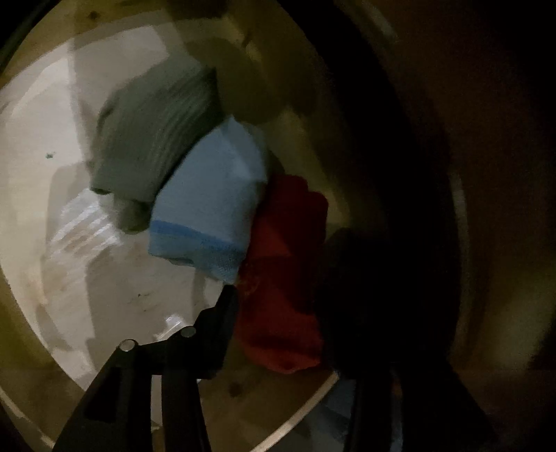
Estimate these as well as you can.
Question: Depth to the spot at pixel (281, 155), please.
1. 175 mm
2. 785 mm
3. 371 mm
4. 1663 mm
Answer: 1. 175 mm

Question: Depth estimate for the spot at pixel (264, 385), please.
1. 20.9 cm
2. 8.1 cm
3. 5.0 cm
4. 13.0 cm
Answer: 4. 13.0 cm

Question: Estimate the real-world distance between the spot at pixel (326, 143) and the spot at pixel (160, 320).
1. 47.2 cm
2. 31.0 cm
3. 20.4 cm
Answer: 3. 20.4 cm

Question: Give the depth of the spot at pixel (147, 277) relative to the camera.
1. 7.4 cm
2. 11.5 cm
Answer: 2. 11.5 cm

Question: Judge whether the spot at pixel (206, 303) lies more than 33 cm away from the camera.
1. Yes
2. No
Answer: 2. No

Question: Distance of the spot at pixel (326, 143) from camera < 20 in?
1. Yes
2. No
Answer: 1. Yes

